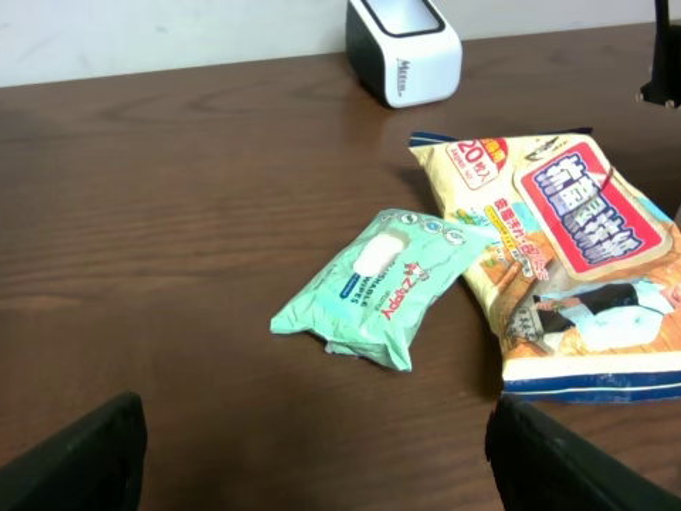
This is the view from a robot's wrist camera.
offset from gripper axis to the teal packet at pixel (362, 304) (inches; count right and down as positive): (+1, +2)
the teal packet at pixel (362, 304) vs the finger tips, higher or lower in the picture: higher
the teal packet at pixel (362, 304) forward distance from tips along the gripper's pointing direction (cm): 14
